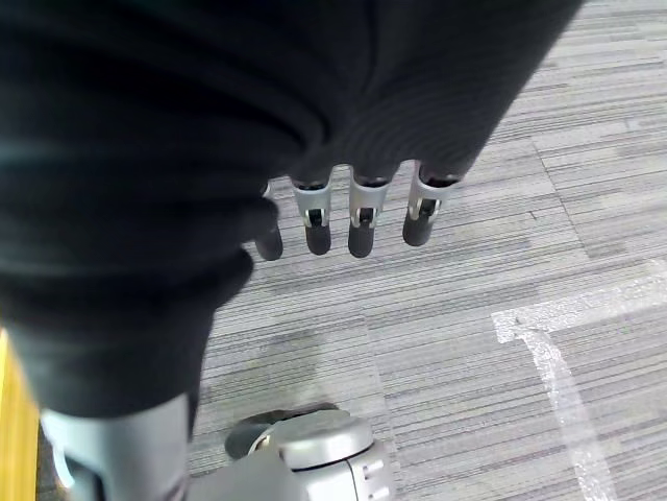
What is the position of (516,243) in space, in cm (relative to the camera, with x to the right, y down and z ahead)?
(40.9, -4.7, 67.9)

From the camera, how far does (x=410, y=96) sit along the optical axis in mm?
70

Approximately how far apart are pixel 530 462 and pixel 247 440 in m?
0.471

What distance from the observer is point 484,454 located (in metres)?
0.549

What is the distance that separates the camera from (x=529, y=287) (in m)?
0.649

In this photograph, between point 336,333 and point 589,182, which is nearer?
point 336,333

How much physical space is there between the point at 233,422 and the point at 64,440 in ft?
1.638

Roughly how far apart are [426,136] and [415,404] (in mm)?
569

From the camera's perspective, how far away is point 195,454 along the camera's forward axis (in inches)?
21.11

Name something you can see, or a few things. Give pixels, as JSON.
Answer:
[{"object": "grey striped carpet floor", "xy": [469, 313]}]

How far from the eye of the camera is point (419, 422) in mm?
558

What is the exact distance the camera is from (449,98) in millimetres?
72

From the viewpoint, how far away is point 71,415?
7.6cm

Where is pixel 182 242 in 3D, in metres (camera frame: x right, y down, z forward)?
(-0.024, -0.004, 0.058)

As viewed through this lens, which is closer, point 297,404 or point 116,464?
point 116,464

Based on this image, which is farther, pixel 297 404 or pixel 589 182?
pixel 589 182

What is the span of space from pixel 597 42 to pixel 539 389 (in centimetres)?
96.2

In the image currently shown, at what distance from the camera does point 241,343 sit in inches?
23.02
